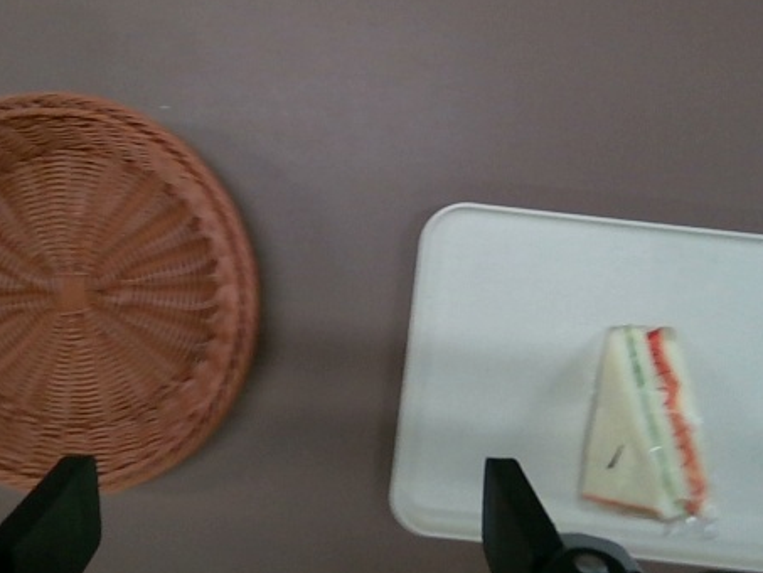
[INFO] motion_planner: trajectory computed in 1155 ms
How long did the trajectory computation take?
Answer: The trajectory computation took 1155 ms.
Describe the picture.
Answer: A round brown wicker basket and a white tray with a wrapped triangular sandwich sit on a grey-brown surface, with dark gripper fingers at the bottom edge.
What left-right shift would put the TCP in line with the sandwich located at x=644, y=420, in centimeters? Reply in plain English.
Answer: 22.4 centimeters to the right to line up with the sandwich located at x=644, y=420.
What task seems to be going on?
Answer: The gripper seems to be moving food between a tray and a basket, though the picture alone doesn't show which way.
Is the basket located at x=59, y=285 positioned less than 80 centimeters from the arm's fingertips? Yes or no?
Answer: yes
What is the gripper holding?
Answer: The gripper is open and doesn't appear to be holding anything.
